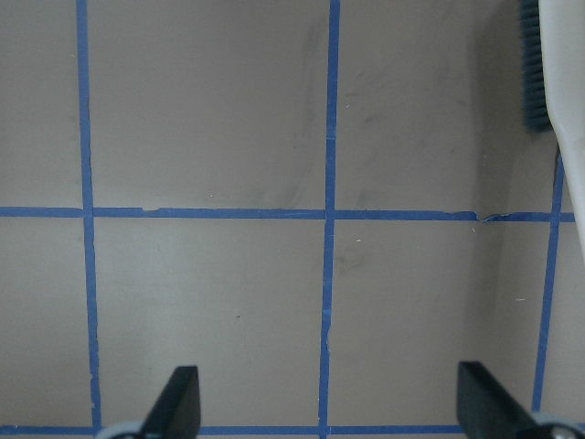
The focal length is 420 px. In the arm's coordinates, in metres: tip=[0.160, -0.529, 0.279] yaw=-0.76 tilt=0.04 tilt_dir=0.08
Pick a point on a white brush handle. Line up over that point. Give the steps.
White brush handle: at (561, 16)
Going straight down, the gripper lands at: (300, 257)
Gap right in the image ≈ 0.228 m
Gap up in the image ≈ 0.218 m
Image right, in the arm's axes = (cos(yaw), sin(yaw)) = (cos(-0.76), sin(-0.76)) = (0.725, -0.689)
Image up, in the arm's axes = (-sin(yaw), cos(yaw)) = (0.689, 0.725)
Move = gap right × image right + gap up × image up = 0.228 × (0.725, -0.689) + 0.218 × (0.689, 0.725) = (0.316, 0.001) m
Target = tip + move = (0.160, -0.529) + (0.316, 0.001) = (0.476, -0.528) m
Distance to move = √(0.316² + 0.001²) = 0.316 m
Lined up before the move (within 0.02 m)? 0.316 ≥ 0.02, so no
